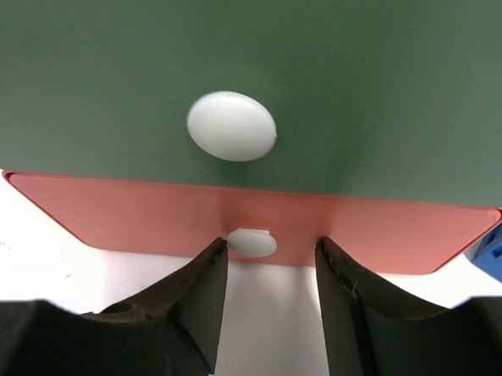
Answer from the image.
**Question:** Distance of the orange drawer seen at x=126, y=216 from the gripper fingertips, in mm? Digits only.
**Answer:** 62

